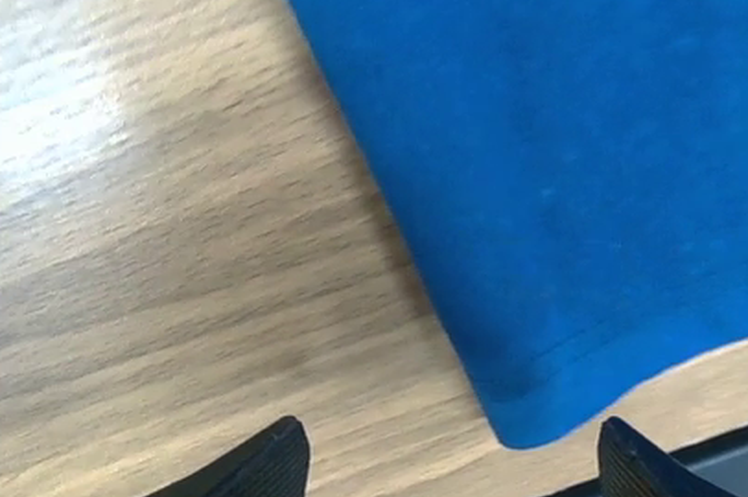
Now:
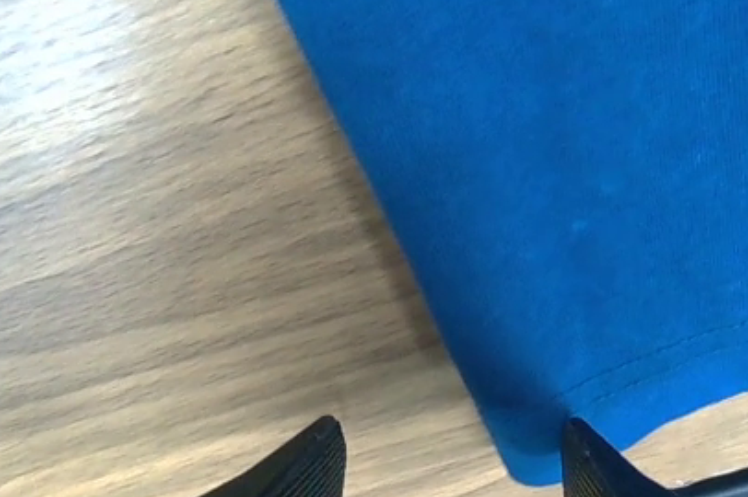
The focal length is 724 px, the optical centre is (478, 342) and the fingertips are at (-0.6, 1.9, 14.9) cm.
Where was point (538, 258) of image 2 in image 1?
[514, 225]
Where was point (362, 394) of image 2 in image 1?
[356, 369]
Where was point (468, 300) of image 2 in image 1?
[450, 269]
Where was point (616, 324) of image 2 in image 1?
[585, 287]
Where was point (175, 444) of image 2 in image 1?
[185, 425]
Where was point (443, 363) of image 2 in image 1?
[432, 333]
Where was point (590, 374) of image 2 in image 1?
[566, 336]
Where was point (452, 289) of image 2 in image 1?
[436, 259]
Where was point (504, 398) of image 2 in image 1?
[490, 364]
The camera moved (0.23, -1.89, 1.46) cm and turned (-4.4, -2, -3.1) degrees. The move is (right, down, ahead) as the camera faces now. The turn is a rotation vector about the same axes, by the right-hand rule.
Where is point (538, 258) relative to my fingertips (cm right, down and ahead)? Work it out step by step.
Match in image 1: (514, 225)
Lens distortion: small
Without the rotation = (514, 225) rotated by (4.4, 2, 3.1) degrees = (548, 170)
Parallax in y = 170 - 258 = -88 px
Pixels from centre = 170 - 342 = -172 px
Depth = (focal length * move down - pixels from centre * move ahead) / parallax = (724 * (-1.89) - (-172) * 1.46) / (-88) = (-1368.36 - (-251.12)) / (-88) = -1117.24 / (-88) = 12.7 cm
Right of the camera = (x - centre x) * depth / focal length = (538 - 478) * 12.7 / 724 = 1.1 cm
Down from the camera = (y - centre y) * depth / focal length = (258 - 342) * 12.7 / 724 = -1.5 cm
From the fingertips = (right, down, depth) - fingertips = (1.1, -1.5, 12.7) - (-0.6, 1.9, 14.9) = (1.7, -3.4, -2.2) cm
Is that point where the fingertips would close? no
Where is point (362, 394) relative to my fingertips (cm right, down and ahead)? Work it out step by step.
Match in image 1: (356, 369)
Lens distortion: small
Without the rotation = (356, 369) rotated by (4.4, 2, 3.1) degrees = (382, 307)
Parallax in y = 307 - 394 = -87 px
Pixels from centre = 307 - 342 = -35 px
Depth = (focal length * move down - pixels from centre * move ahead) / parallax = (724 * (-1.89) - (-35) * 1.46) / (-87) = (-1368.36 - (-51.1)) / (-87) = -1317.26 / (-87) = 15.1 cm
Right of the camera = (x - centre x) * depth / focal length = (362 - 478) * 15.1 / 724 = -2.4 cm
Down from the camera = (y - centre y) * depth / focal length = (394 - 342) * 15.1 / 724 = 1.1 cm
From the fingertips = (right, down, depth) - fingertips = (-2.4, 1.1, 15.1) - (-0.6, 1.9, 14.9) = (-1.8, -0.8, 0.2) cm
Is that point where the fingertips would close? maybe
